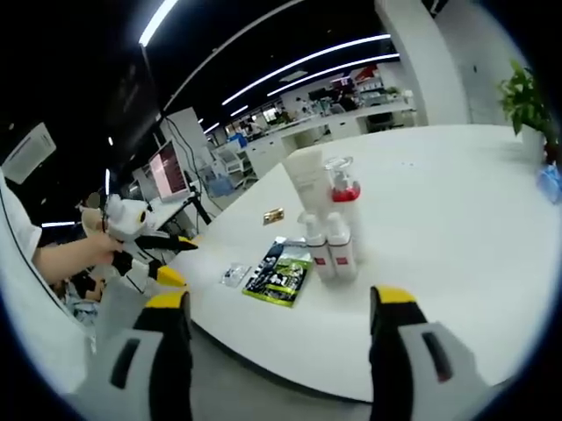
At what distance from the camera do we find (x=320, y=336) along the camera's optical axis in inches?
7.59

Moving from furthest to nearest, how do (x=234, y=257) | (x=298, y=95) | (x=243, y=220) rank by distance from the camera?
(x=298, y=95) → (x=243, y=220) → (x=234, y=257)

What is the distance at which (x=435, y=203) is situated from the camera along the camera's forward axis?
0.939 ft

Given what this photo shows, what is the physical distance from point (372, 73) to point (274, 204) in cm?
556.9

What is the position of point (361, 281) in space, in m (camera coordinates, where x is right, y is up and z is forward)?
(0.122, -0.109, 0.241)

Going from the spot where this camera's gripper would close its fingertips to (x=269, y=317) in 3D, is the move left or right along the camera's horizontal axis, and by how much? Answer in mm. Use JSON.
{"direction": "left", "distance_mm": 27}

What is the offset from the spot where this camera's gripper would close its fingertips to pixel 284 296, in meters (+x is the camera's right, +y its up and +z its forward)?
(-0.004, -0.086, 0.149)

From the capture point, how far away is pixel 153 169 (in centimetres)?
76.2

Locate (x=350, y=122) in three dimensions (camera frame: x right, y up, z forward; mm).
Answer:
(904, 1107, 2023)

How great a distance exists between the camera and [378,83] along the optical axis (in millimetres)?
3600

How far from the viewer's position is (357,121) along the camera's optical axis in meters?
2.036

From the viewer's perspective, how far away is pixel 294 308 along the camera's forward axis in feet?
0.821

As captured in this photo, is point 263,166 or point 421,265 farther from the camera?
point 263,166

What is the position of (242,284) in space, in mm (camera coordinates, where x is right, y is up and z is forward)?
(-72, -149, 338)

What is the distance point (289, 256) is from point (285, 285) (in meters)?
0.071

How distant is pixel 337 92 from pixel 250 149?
2939 millimetres

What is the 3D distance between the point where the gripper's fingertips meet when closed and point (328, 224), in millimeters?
110

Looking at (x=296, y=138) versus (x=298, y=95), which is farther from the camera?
(x=298, y=95)

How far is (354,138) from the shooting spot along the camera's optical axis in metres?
0.992

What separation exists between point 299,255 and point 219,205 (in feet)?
10.517

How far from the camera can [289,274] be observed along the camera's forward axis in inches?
12.26

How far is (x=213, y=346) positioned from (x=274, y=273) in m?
0.180

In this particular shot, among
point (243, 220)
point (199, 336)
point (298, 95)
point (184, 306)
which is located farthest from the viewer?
point (298, 95)

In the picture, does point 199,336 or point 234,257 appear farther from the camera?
point 234,257

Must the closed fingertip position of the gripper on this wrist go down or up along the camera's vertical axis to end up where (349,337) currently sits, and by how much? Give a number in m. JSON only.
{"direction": "down", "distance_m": 0.103}

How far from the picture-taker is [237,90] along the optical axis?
14.111 feet

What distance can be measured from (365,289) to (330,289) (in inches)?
2.14
